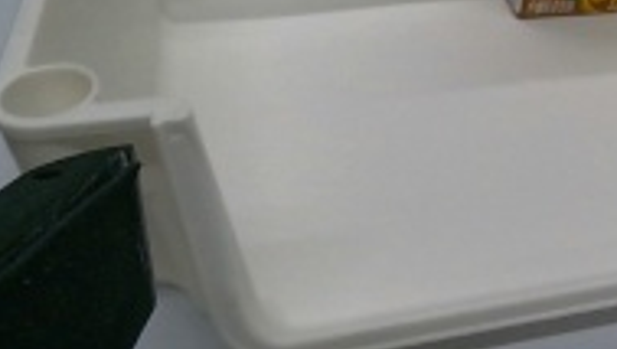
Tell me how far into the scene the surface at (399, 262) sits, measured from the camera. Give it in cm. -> The surface at (399, 262) sits about 20 cm away.
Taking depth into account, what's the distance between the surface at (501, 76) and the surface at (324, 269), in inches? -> roughly 4 in
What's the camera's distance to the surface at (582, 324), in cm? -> Roughly 18 cm.
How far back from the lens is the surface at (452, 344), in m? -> The depth is 0.18 m.
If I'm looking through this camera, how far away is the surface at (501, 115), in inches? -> Approximately 10 in.
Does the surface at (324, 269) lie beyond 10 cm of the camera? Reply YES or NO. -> YES
